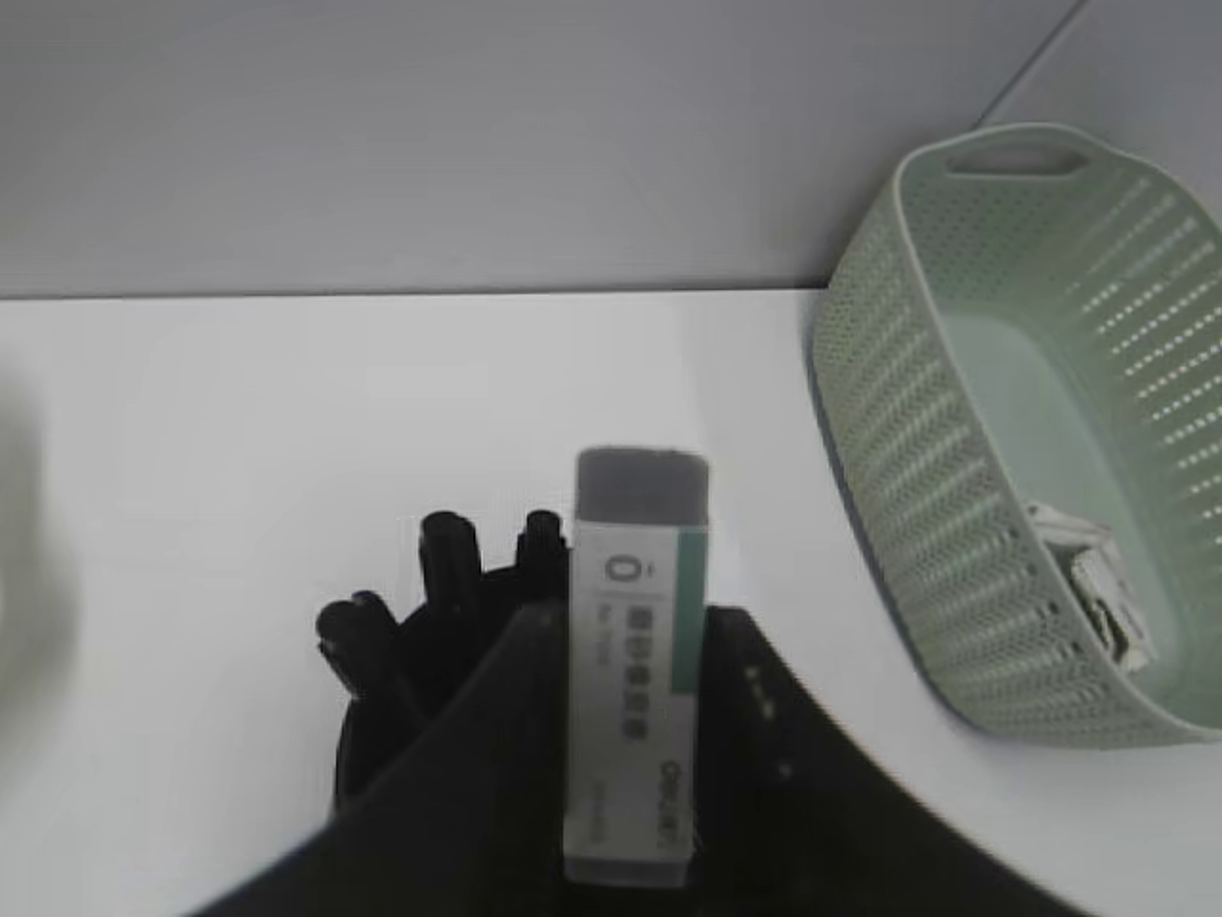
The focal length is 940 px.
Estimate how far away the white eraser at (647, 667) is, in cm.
10.2
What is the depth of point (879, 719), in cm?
31.9
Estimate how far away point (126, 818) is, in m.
0.247
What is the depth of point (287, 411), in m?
0.310
